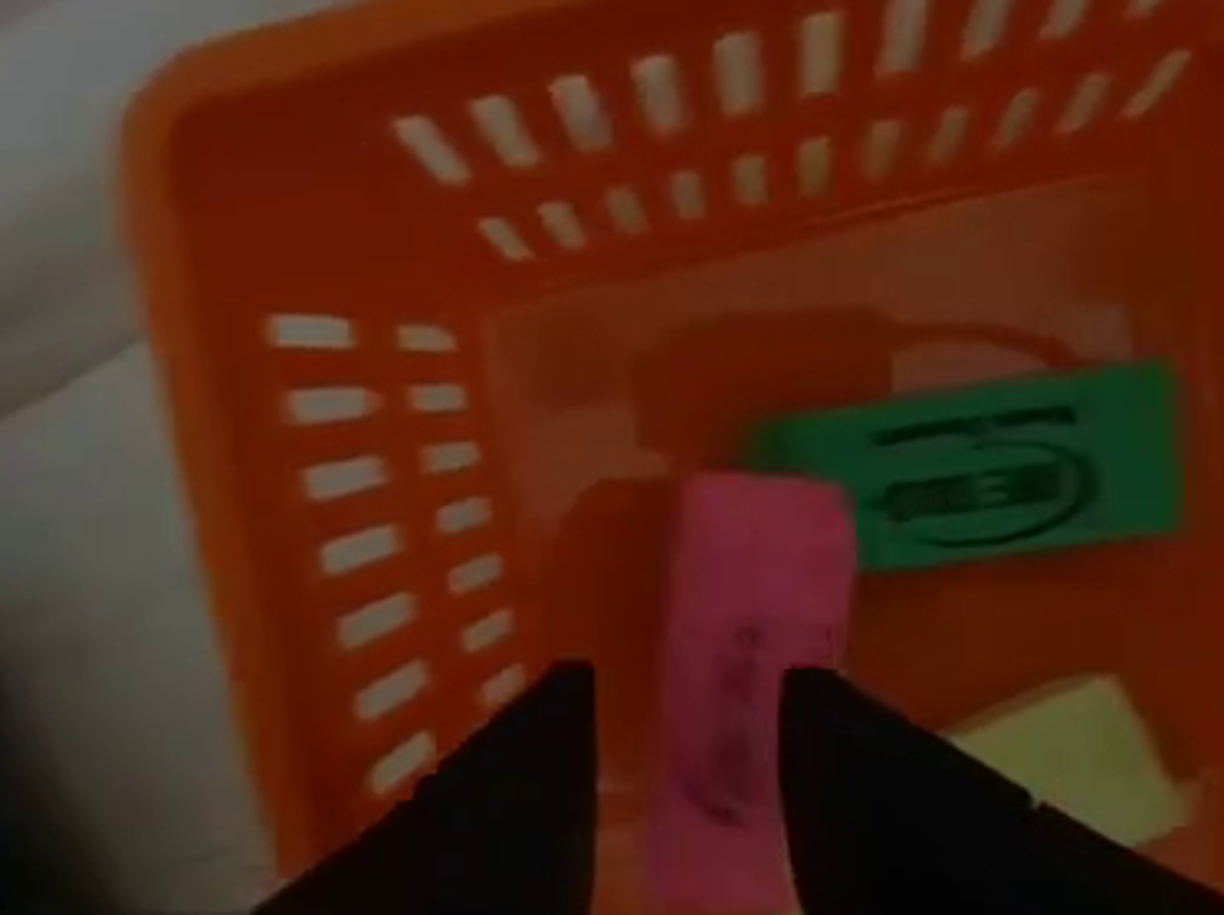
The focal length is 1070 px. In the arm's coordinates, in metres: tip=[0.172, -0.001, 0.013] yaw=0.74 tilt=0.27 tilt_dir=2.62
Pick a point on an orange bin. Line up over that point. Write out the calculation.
Orange bin: pixel (333, 231)
Spot straight below the gripper: (698, 661)
Error right in the image ≈ -0.033 m
Error up in the image ≈ 0.048 m
Image right, in the arm's axes = (cos(yaw), sin(yaw)) = (cos(0.74), sin(0.74)) = (0.738, 0.674)
Image up, in the arm's axes = (-sin(yaw), cos(yaw)) = (-0.674, 0.738)
Move = error right × image right + error up × image up = -0.033 × (0.738, 0.674) + 0.048 × (-0.674, 0.738) = (-0.057, 0.013) m
Target = tip + move = (0.172, -0.001) + (-0.057, 0.013) = (0.115, 0.012) m
Length of the move = √((-0.057)² + 0.013²) = 0.058 m
Lined up before moving (within 0.02 m)? 0.058 ≥ 0.02, so no
